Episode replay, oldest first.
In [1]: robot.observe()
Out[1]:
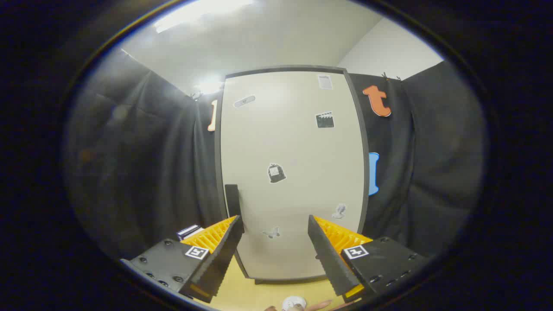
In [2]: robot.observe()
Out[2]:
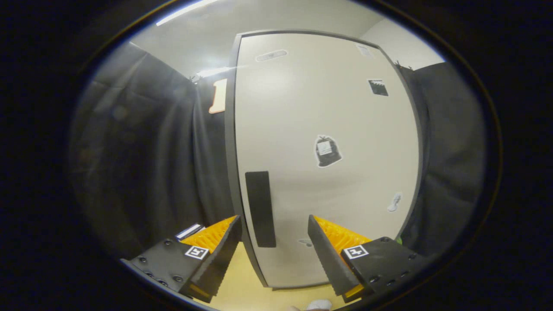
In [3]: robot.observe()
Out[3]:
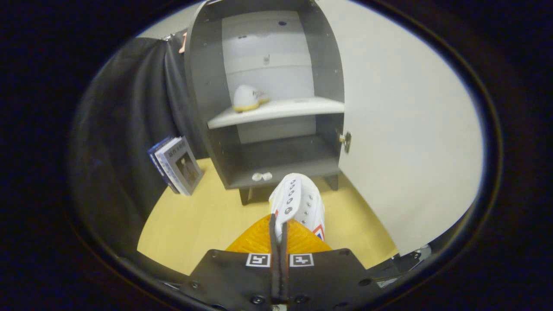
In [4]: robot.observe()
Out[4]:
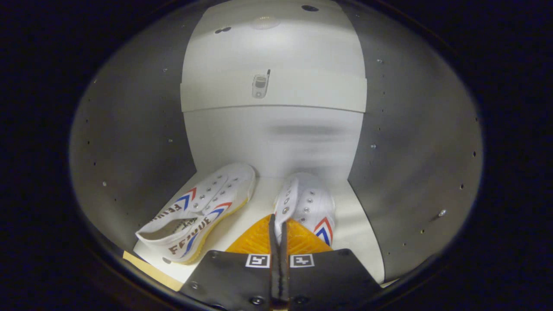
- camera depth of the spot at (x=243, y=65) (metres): 0.173
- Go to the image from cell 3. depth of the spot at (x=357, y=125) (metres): 0.266
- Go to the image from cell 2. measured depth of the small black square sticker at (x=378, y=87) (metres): 0.172
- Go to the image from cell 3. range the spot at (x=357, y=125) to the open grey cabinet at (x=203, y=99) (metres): 0.349
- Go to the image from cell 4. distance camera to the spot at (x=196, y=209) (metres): 0.149
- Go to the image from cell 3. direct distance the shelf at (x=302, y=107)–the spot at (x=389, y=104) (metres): 0.180
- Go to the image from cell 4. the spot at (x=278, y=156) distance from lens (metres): 0.256
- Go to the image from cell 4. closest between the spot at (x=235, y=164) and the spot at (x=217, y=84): spot at (x=217, y=84)
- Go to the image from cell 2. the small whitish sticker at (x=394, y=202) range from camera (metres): 0.190
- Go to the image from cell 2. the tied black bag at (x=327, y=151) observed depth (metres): 0.192
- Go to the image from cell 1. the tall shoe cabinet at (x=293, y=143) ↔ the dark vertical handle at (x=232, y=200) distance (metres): 0.198
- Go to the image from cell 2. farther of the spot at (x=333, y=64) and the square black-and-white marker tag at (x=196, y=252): spot at (x=333, y=64)
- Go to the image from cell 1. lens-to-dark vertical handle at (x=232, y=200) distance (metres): 0.290
